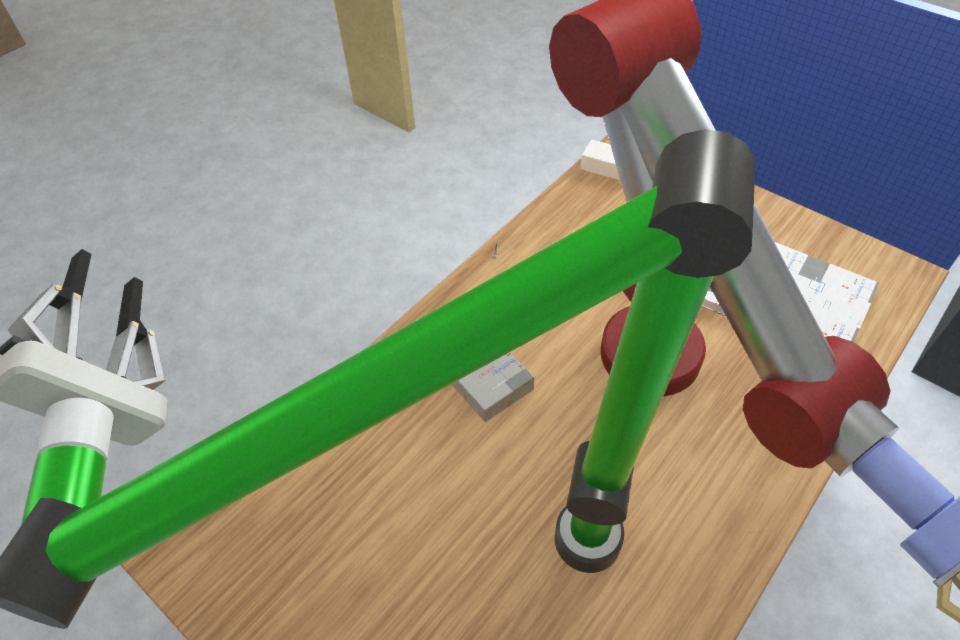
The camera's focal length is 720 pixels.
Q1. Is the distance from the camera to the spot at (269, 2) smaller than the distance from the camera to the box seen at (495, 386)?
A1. nope

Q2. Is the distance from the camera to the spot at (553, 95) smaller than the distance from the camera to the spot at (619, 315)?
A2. nope

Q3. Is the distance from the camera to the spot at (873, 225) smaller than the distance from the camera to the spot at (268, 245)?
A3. yep

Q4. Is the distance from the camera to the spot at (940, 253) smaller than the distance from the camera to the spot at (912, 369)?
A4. yep

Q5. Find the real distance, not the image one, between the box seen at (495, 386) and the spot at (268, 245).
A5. 1.55 meters

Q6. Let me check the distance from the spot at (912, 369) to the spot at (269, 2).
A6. 2.86 meters

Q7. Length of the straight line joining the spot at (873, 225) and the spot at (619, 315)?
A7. 0.65 meters

